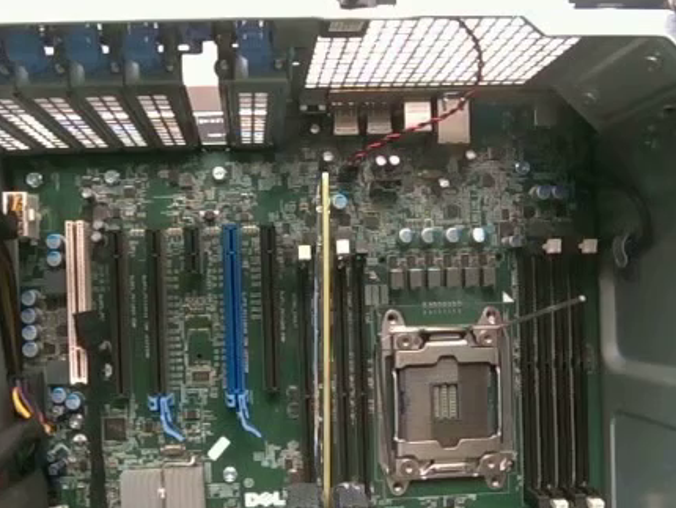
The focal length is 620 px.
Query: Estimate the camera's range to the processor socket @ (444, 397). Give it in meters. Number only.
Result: 0.345
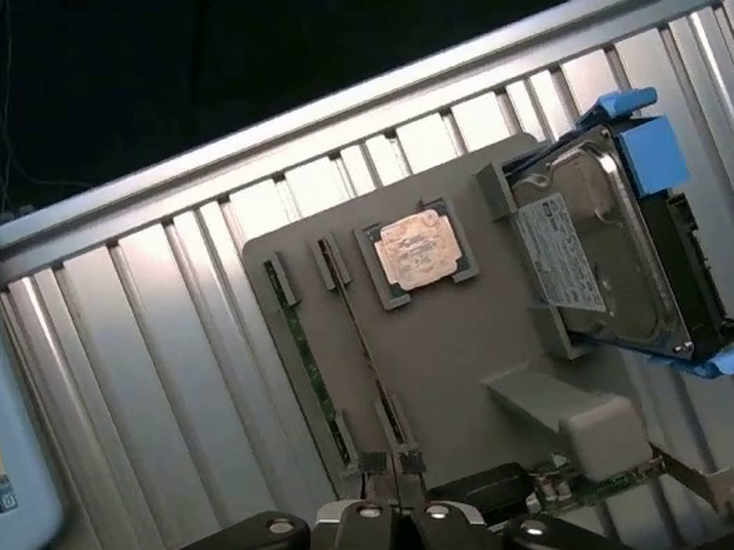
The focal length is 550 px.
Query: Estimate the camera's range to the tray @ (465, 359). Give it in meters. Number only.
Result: 0.357
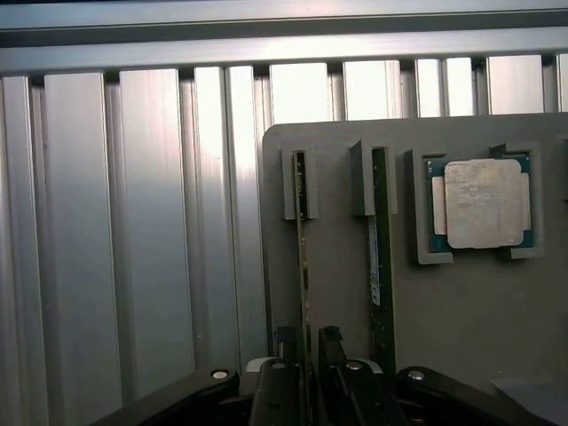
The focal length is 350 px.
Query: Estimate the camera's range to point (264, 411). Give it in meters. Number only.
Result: 0.079
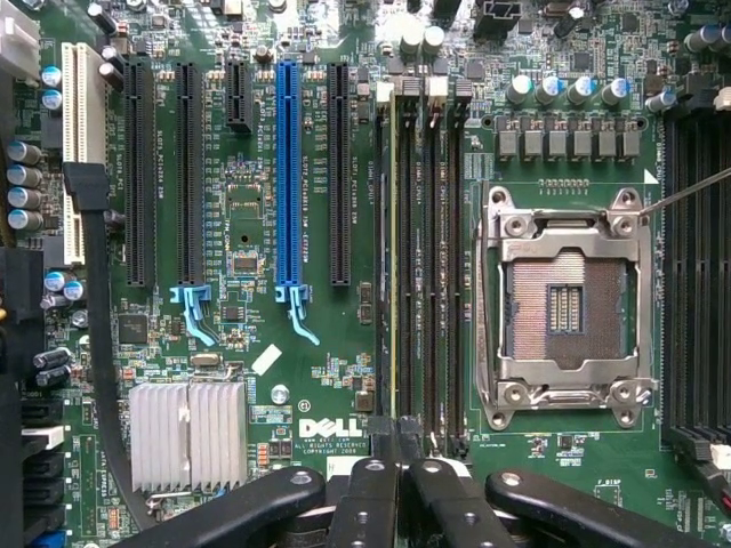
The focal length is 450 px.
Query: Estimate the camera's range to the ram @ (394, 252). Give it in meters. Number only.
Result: 0.185
